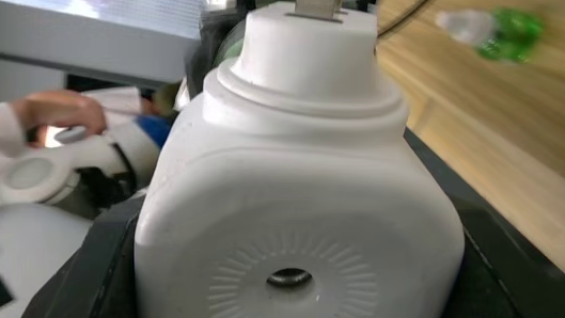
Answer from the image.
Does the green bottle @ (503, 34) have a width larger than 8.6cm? no
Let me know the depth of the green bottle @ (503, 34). I'd say 344mm.
